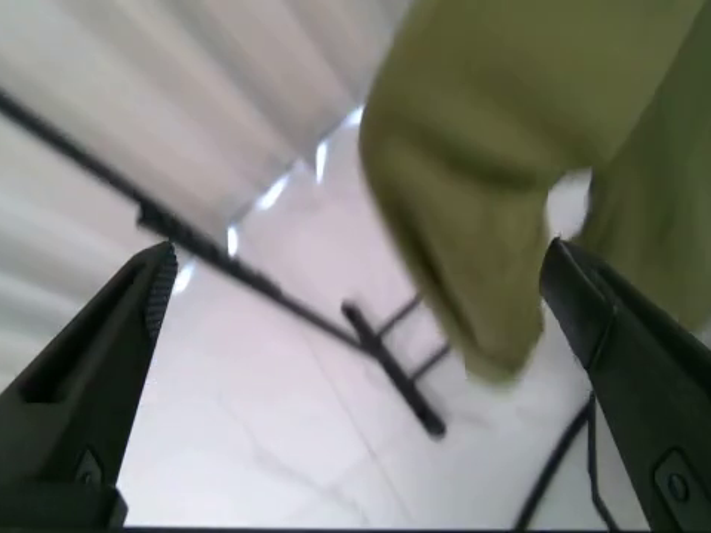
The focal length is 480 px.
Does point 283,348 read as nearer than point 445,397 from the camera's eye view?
No

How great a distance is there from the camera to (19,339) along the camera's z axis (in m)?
1.36

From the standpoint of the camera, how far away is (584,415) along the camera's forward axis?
93.7 cm

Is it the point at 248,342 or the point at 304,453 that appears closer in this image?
the point at 304,453

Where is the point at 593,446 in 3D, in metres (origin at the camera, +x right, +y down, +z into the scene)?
(0.342, 0.261, 0.717)

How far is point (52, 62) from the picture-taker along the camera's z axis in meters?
1.04

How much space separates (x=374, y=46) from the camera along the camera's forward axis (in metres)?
1.43

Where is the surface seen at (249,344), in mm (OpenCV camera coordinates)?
(-307, 228, 1387)

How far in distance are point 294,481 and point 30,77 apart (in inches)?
44.11

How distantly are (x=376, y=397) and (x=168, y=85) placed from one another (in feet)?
3.10

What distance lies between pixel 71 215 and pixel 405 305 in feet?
3.09

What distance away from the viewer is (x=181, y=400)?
1.42 m

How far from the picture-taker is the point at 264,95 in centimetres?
135.7

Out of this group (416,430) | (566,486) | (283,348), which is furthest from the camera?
(283,348)

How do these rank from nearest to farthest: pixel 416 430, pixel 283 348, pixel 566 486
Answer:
pixel 566 486, pixel 416 430, pixel 283 348

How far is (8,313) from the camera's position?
4.279ft

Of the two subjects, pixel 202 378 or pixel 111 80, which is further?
pixel 202 378

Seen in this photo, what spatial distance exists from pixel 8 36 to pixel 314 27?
2.394 ft

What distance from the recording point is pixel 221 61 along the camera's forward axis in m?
1.23

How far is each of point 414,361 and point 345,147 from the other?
743 millimetres

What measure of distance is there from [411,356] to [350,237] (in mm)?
403

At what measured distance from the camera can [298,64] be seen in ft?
4.48

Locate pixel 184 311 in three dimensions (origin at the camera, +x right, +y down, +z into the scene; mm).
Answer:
(-566, 151, 1566)
